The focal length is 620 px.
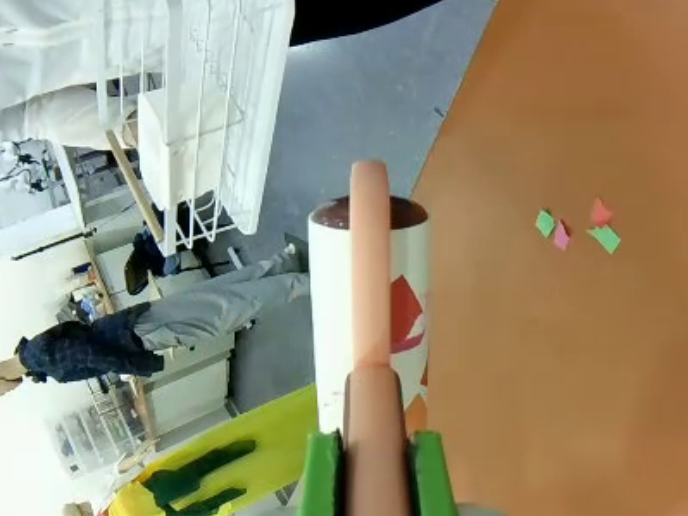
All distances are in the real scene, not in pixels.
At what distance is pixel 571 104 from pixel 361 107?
1890 mm

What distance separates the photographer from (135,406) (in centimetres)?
590.0

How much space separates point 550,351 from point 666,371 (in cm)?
15.7

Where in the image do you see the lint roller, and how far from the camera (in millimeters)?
(366,289), 209 millimeters

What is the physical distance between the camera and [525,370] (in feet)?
2.347

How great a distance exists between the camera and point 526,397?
727 millimetres

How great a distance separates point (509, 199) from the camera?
650mm

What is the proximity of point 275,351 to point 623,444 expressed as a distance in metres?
4.252

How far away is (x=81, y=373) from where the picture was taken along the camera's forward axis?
2.675 m

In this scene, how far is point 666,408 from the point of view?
1.733 feet

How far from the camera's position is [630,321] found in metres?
0.544

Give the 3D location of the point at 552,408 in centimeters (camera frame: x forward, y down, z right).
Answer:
(68.5, 17.3, 24.1)

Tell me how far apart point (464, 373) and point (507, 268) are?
0.212 m

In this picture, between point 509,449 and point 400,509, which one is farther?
point 509,449

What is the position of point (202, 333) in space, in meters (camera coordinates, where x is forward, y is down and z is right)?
(3.117, 0.377, -0.721)

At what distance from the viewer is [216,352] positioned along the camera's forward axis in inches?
230.63

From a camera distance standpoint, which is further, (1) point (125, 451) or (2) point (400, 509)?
(1) point (125, 451)

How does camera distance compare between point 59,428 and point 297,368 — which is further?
point 59,428
